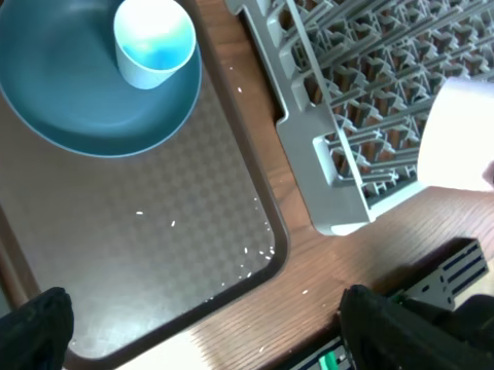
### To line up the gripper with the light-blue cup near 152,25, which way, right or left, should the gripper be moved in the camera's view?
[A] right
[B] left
[B] left

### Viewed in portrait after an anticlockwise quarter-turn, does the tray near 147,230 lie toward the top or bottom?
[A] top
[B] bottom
[B] bottom

